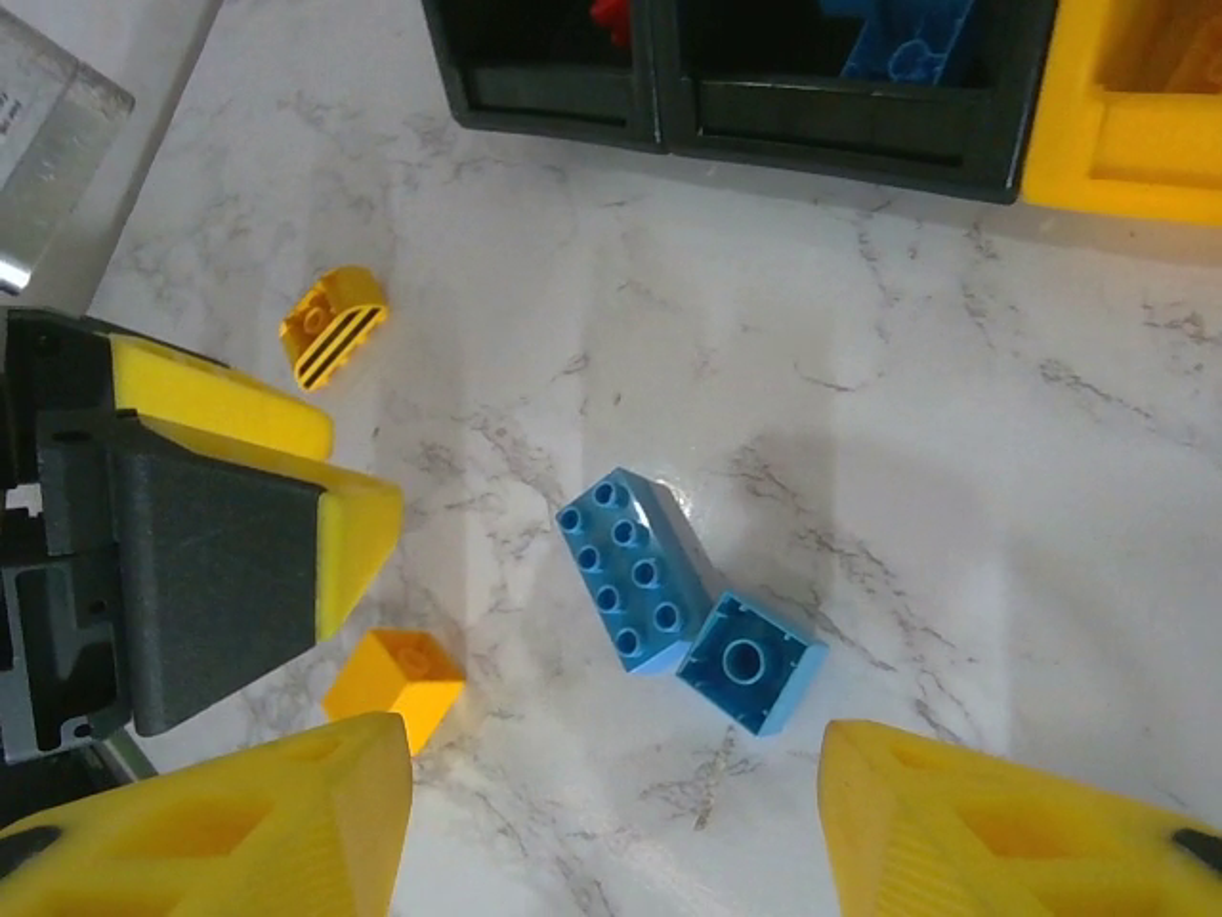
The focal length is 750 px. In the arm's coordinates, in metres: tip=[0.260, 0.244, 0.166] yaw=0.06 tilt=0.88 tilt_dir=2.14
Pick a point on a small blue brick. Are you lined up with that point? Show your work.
Small blue brick: at (749, 663)
Where the gripper would land if lowered straight down: (883, 728)
Offset right in the image ≈ -0.033 m
Offset up in the image ≈ 0.019 m
Image right, in the arm's axes = (cos(yaw), sin(yaw)) = (cos(0.06), sin(0.06)) = (0.998, 0.060)
Image up, in the arm's axes = (-sin(yaw), cos(yaw)) = (-0.060, 0.998)
Move = offset right · image right + offset up · image up = -0.033 · (0.998, 0.060) + 0.019 · (-0.060, 0.998) = (-0.034, 0.017) m
Target = tip + move = (0.260, 0.244) + (-0.034, 0.017) = (0.226, 0.261) m
Length of the move = √((-0.034)² + 0.017²) = 0.038 m
Lined up (within 0.02 m)? 0.038 ≥ 0.02, so no
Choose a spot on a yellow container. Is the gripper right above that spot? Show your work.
Yellow container: at (1127, 138)
Where the gripper would land if lowered straight down: (883, 728)
Offset right in the image ≈ 0.081 m
Offset up in the image ≈ 0.138 m
Image right, in the arm's axes = (cos(yaw), sin(yaw)) = (cos(0.06), sin(0.06)) = (0.998, 0.060)
Image up, in the arm's axes = (-sin(yaw), cos(yaw)) = (-0.060, 0.998)
Move = offset right · image right + offset up · image up = 0.081 · (0.998, 0.060) + 0.138 · (-0.060, 0.998) = (0.073, 0.143) m
Target = tip + move = (0.260, 0.244) + (0.073, 0.143) = (0.333, 0.387) m
Length of the move = √(0.073² + 0.143²) = 0.161 m
Lined up (within 0.02 m)? 0.161 ≥ 0.02, so no
